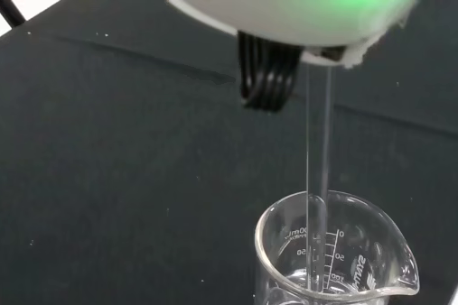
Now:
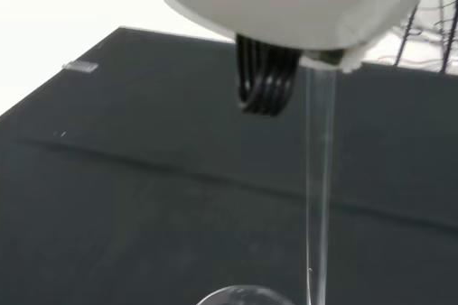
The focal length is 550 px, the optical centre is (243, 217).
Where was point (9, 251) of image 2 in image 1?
[44, 153]
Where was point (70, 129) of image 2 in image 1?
[114, 31]
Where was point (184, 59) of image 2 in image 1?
out of view
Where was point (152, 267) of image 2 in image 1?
[203, 180]
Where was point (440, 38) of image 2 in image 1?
out of view
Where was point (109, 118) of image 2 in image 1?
[157, 22]
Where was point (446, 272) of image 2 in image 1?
out of view
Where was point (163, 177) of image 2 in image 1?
[217, 86]
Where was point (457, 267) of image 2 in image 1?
out of view
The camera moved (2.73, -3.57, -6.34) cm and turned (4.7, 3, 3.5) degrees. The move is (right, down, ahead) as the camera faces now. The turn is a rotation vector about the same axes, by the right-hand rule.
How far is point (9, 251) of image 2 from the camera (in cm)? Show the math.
Match in image 1: (44, 153)
Lens distortion: small
Without the rotation = (44, 153) rotated by (-4.7, -3, -3.5) degrees = (10, 211)
Parallax in y = 211 − 251 = -40 px
Pixels from centre = 211 − 217 = -6 px
Depth = (focal length × move down − pixels from centre × move ahead) ÷ parallax = (550 × (-3.57) − (-6) × (-6.34)) ÷ (-40) = (-1963.5 − 38.04) ÷ (-40) = -2001.54 ÷ (-40) = 50.0 cm
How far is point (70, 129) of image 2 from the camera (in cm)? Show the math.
Match in image 1: (114, 31)
Lens distortion: small
Without the rotation = (114, 31) rotated by (-4.7, -3, -3.5) degrees = (77, 87)
Parallax in y = 87 − 129 = -42 px
Pixels from centre = 87 − 217 = -130 px
Depth = (focal length × move down − pixels from centre × move ahead) ÷ parallax = (550 × (-3.57) − (-130) × (-6.34)) ÷ (-42) = (-1963.5 − 824.2) ÷ (-42) = -2787.7 ÷ (-42) = 66.4 cm
